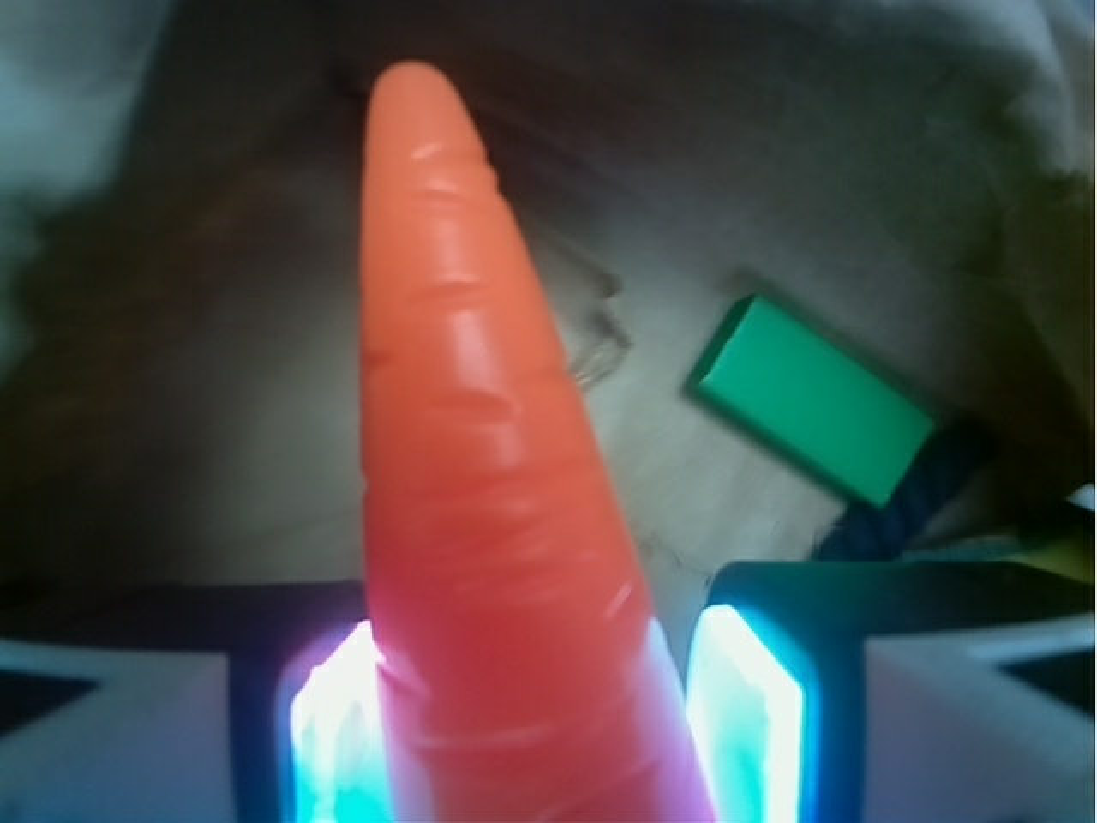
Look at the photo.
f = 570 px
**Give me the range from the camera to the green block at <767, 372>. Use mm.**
146

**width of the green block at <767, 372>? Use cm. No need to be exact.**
3

